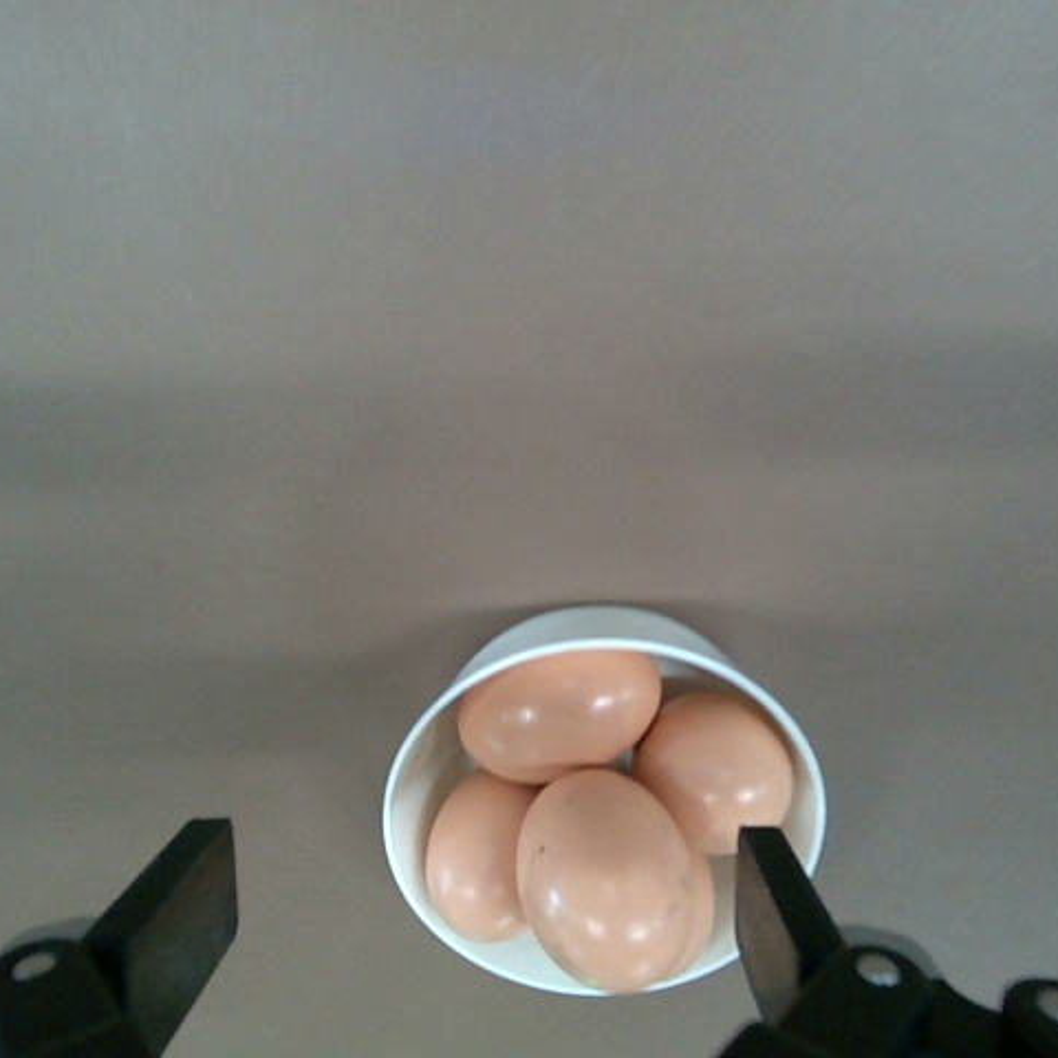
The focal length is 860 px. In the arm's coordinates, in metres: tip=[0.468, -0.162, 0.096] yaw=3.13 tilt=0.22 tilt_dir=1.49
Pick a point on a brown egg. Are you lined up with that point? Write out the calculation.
Brown egg: at (556, 715)
Where the gripper would land: (509, 679)
Error right in the image ≈ 0.012 m
Error up in the image ≈ -0.008 m
Image right, in the arm's axes = (cos(yaw), sin(yaw)) = (cos(3.13), sin(3.13)) = (-1.000, 0.012)
Image up, in the arm's axes = (-sin(yaw), cos(yaw)) = (-0.012, -1.000)
Move = error right · image right + error up · image up = 0.012 · (-1.000, 0.012) + (-0.008) · (-0.012, -1.000) = (-0.012, 0.008) m
Goal = tip + move = (0.468, -0.162) + (-0.012, 0.008) = (0.456, -0.154) m
Distance to move = √((-0.012)² + 0.008²) = 0.014 m
Lined up (within 0.02 m)? 0.014 < 0.02, so yes
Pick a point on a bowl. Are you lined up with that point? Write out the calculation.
Bowl: at (428, 765)
Where the gripper would land: (509, 679)
Error right in the image ≈ -0.025 m
Error up in the image ≈ -0.033 m
Image right, in the arm's axes = (cos(yaw), sin(yaw)) = (cos(3.13), sin(3.13)) = (-1.000, 0.012)
Image up, in the arm's axes = (-sin(yaw), cos(yaw)) = (-0.012, -1.000)
Move = error right · image right + error up · image up = -0.025 · (-1.000, 0.012) + (-0.033) · (-0.012, -1.000) = (0.025, 0.033) m
Goal = tip + move = (0.468, -0.162) + (0.025, 0.033) = (0.493, -0.129) m
Distance to move = √(0.025² + 0.033²) = 0.041 m
Lined up (within 0.02 m)? 0.041 ≥ 0.02, so no
